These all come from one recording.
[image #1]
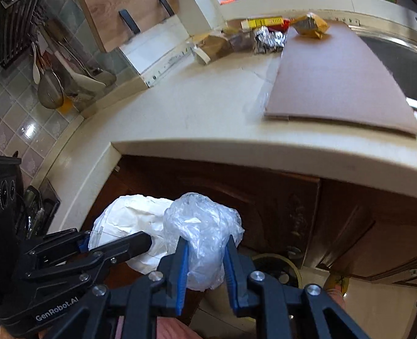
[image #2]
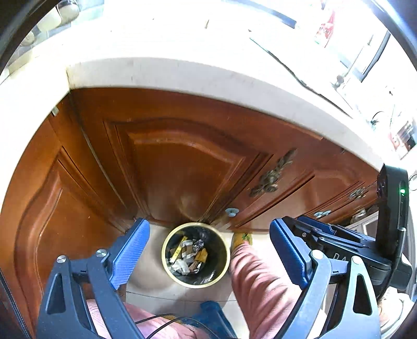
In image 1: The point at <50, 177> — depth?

506 millimetres

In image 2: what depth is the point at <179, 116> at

183 millimetres

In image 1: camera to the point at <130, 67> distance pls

397 millimetres

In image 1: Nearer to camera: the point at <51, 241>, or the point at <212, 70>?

the point at <51, 241>

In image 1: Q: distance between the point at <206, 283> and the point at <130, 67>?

487 millimetres

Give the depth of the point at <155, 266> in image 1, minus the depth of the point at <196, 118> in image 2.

-38 millimetres

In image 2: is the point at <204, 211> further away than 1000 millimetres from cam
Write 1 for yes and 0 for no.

0

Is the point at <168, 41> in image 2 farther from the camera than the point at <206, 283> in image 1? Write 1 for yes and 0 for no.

1

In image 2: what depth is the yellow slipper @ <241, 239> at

755 millimetres

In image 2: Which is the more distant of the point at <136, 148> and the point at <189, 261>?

the point at <189, 261>

